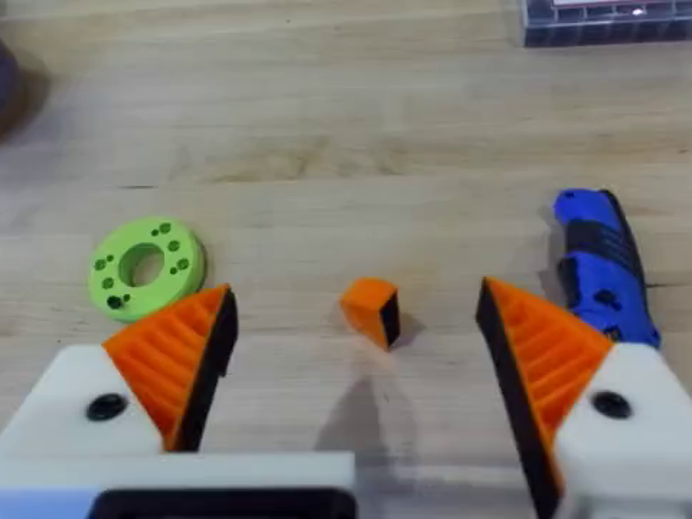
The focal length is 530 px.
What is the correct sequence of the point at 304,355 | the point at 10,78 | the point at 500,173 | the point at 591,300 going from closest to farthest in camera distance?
1. the point at 591,300
2. the point at 304,355
3. the point at 500,173
4. the point at 10,78

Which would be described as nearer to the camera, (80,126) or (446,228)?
(446,228)

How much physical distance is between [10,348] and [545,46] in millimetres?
526

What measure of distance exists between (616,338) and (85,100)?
0.513 meters

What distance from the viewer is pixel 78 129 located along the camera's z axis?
50.7 cm

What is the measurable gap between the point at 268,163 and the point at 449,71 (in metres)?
0.186

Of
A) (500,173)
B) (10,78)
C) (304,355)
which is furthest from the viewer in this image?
(10,78)

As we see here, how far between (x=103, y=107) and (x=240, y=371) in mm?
308

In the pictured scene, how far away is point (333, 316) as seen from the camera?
40.0 centimetres

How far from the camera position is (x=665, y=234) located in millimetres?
394

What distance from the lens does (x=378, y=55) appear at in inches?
19.68

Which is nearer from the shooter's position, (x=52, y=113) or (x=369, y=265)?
(x=369, y=265)

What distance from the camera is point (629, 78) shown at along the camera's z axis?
17.91 inches

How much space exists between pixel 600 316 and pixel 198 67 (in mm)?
428

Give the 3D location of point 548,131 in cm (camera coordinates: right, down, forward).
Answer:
(17.1, -10.8, 44.3)

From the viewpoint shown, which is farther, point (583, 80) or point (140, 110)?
point (140, 110)

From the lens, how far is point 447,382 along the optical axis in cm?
36.9

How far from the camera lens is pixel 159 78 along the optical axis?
20.57 inches

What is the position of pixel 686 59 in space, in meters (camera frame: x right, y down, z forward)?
(0.298, -0.175, 0.455)

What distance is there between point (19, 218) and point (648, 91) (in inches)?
22.11

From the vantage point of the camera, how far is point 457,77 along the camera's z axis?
18.81 inches

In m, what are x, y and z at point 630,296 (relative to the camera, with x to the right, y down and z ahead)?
(0.184, 0.024, 0.340)

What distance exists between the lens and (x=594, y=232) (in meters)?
0.365
